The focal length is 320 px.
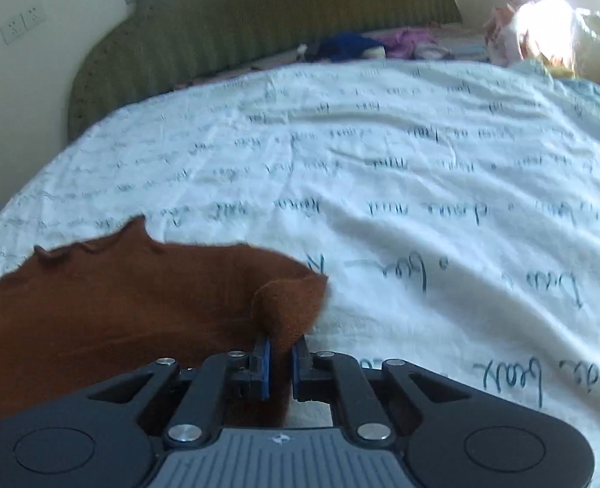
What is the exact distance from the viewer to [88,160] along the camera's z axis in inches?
18.27

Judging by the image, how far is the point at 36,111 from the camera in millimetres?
753

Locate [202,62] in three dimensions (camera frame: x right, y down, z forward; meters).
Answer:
(-0.333, -0.650, 0.975)

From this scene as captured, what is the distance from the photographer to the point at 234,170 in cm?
31.7

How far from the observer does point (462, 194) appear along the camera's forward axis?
21.8 centimetres

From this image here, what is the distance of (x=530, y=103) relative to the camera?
283 mm

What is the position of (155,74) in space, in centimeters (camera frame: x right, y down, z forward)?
(-48.0, -58.7, 91.2)

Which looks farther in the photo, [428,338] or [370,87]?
[370,87]

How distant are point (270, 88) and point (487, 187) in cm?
36.3

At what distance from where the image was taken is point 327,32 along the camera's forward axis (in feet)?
3.768

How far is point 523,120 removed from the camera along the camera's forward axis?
267 millimetres

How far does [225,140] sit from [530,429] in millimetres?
397

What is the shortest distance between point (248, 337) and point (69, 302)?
153mm

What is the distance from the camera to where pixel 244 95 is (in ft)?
1.530

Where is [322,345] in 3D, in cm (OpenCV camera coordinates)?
(1.2, 5.0, 15.6)

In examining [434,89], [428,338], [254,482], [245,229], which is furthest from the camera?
[434,89]

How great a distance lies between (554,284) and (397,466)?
156 millimetres

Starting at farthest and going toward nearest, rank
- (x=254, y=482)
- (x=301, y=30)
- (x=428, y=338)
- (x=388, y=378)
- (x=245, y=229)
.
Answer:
(x=301, y=30) → (x=245, y=229) → (x=428, y=338) → (x=388, y=378) → (x=254, y=482)

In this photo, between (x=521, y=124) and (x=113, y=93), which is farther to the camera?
(x=113, y=93)

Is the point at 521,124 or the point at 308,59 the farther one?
the point at 308,59

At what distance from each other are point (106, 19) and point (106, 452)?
48.52 inches

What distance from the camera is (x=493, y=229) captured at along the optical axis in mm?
184

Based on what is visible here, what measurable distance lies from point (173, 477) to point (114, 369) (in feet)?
0.450
